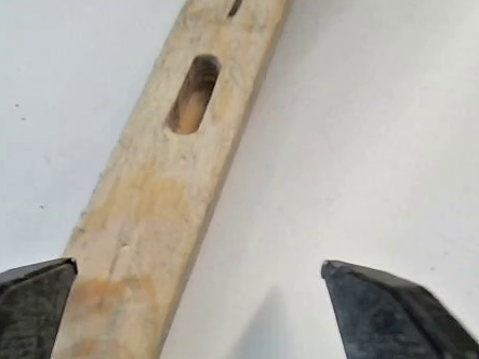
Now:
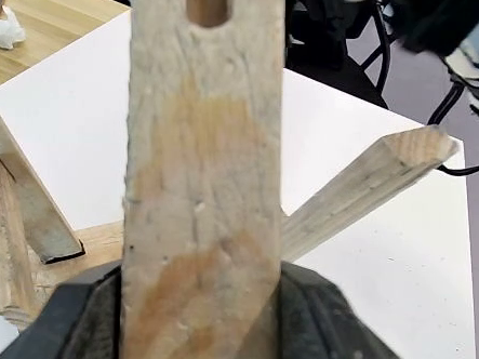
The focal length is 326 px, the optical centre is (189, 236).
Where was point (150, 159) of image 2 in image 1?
moved
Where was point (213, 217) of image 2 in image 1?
moved
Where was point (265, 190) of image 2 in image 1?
moved
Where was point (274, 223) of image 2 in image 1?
moved
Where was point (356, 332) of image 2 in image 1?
on the gripper
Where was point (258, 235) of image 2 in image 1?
moved
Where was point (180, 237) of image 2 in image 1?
moved
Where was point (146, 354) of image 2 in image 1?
moved
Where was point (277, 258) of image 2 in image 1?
moved
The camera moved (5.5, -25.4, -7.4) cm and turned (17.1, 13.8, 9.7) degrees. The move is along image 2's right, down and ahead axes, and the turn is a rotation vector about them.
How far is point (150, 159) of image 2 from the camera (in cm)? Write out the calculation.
Same point in image 1: it moved, so can't triangulate
Depth ≈ 8.0 cm
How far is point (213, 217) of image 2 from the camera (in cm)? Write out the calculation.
Same point in image 1: it moved, so can't triangulate
Depth ≈ 8.0 cm
